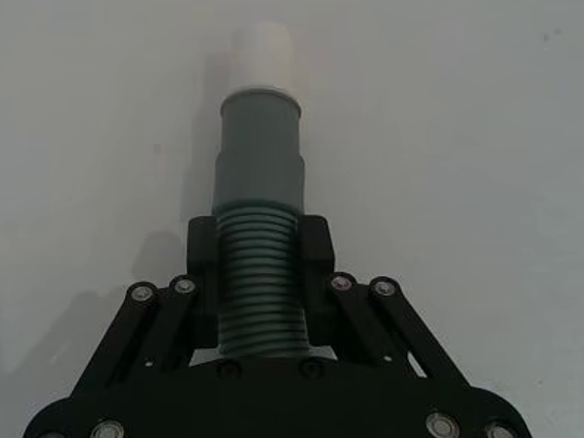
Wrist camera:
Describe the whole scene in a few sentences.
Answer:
A black two-jawed gripper reaches up from the bottom of the view and holds a grey-green ribbed hose with a smooth cuff. A whitish cylindrical piece sticks out from the far end of the cuff. The background is a plain pale grey surface with soft shadows on the left.
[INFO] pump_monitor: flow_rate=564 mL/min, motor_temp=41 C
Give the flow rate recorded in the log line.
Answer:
564 mL/min
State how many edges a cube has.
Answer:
A cube has twelve edges.
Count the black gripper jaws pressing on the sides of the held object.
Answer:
Two jaws
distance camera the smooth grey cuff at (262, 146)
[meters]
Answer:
Its depth is about 0.166 meters.
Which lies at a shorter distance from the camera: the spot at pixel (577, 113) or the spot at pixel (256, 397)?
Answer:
The spot at pixel (256, 397) sits closer.
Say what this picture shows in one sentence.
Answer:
It shows a black robotic gripper holding a ribbed grey-green hose with a white tip against a plain pale surface.
